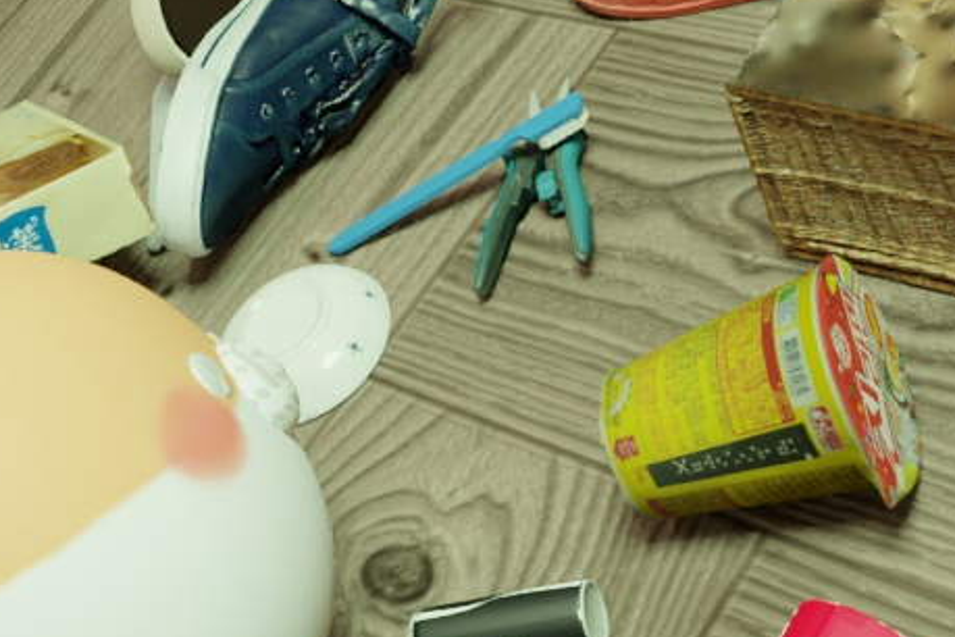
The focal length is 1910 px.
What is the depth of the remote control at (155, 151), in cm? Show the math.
Opposite edges: (164, 74), (152, 255)
Actual span across the line of sight ≈ 10.9 cm
Apparent span = √((164 − 152)² + (255 − 74)²) = 181 px
Depth = focal length × actual span / apparent span = 1910 × 10.9 / 181 = 115.0 cm
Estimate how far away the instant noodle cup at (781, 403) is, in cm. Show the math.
Opposite edges: (600, 403), (913, 403)
Actual span across the line of sight ≈ 13.2 cm
Apparent span = 913 − 600 = 313 px
Depth = focal length × actual span / apparent span = 1910 × 13.2 / 313 = 80.5 cm
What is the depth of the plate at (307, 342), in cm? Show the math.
Opposite edges: (275, 366), (372, 277)
Actual span across the line of sight ≈ 6.9 cm
Apparent span = √((372 − 275)² + (366 − 277)²) = 132 px
Depth = focal length × actual span / apparent span = 1910 × 6.9 / 132 = 99.8 cm
